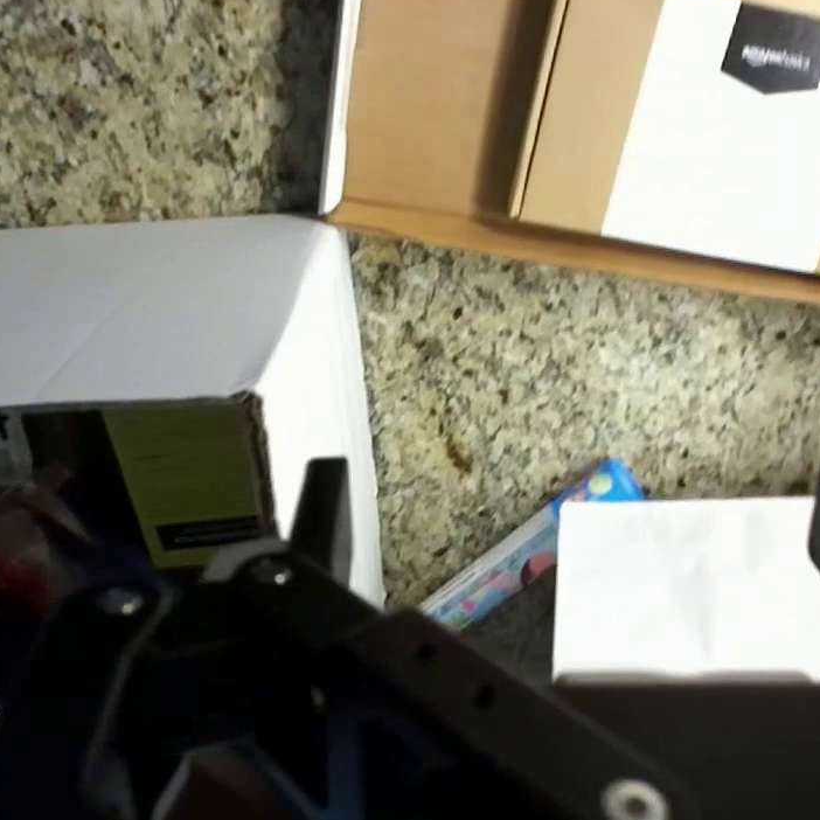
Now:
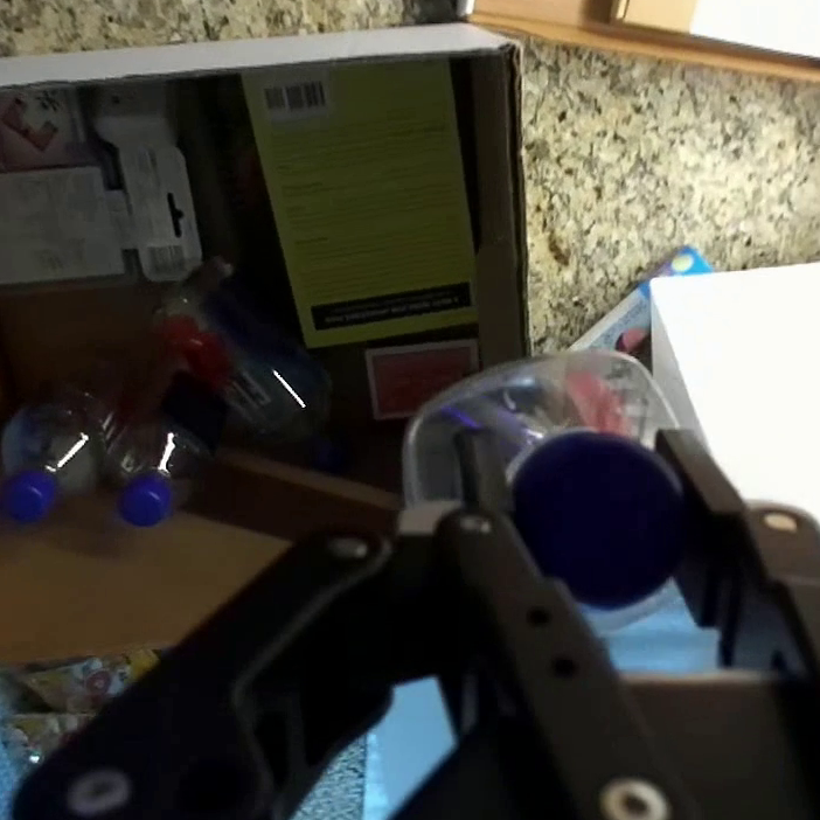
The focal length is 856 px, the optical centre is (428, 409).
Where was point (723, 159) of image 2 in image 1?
[652, 363]
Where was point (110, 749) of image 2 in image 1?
on the gripper
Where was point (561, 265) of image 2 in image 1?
[462, 472]
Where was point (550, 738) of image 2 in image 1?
on the gripper
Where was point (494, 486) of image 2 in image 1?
on the gripper
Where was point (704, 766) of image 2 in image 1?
on the gripper
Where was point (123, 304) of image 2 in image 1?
out of view
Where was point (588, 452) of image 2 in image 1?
moved
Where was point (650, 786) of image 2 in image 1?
on the gripper
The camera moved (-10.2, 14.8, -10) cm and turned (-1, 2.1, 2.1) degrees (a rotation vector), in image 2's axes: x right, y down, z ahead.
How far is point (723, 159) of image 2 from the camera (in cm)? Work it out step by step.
In image 1: (652, 363)
Lens distortion: small
With the camera's turn undone = (652, 363) rotated by (1, -2.1, -2.1) degrees = (617, 341)
Shift in y = 341 − 159 = 182 px
Pixels from centre = 341 − 409 = -68 px
Depth = (focal length × move down − pixels from centre × move ahead) ÷ shift = (856 × 14.8 − (-68) × (-10)) ÷ 182 = (12668.8 − 680) ÷ 182 = 11988.8 ÷ 182 = 65.9 cm
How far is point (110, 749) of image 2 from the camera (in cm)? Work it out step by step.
In image 1: it moves with the camera, so can't triangulate
Depth by eye ≈ 8.3 cm
